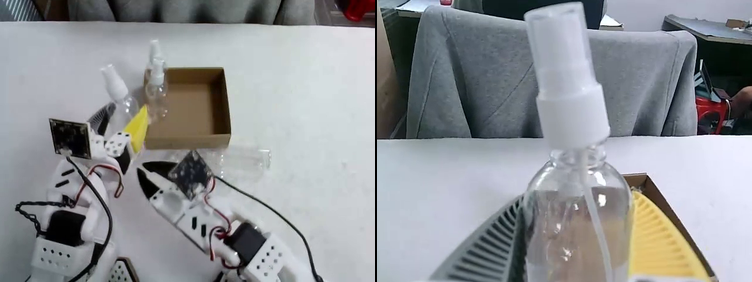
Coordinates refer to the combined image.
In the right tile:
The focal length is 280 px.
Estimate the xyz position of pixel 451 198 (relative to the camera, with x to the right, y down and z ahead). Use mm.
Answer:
(-149, 75, 370)

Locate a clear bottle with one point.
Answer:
[577, 247]

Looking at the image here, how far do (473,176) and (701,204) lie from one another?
33.0 cm

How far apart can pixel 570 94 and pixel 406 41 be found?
1534mm

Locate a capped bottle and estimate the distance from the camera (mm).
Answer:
(577, 228), 93 mm

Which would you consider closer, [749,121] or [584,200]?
[584,200]

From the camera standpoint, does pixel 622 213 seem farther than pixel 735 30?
No

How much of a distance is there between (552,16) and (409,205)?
358mm

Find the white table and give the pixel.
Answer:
(445, 191)

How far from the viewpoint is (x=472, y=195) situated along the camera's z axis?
378mm

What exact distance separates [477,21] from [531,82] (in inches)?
4.65

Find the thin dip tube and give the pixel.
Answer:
[595,222]

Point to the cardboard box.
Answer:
(678, 221)

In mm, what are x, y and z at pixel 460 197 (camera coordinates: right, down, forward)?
(-138, 75, 373)

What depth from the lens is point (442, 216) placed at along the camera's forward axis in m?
0.34

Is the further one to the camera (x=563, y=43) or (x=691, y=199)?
(x=691, y=199)

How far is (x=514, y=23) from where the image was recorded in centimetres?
42.2

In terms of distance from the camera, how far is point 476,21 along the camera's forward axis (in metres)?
0.42

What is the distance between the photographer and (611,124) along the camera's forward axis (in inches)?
20.79

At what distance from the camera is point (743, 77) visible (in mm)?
1638

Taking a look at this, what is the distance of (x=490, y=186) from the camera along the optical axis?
39.3 cm

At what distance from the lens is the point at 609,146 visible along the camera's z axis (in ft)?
1.62
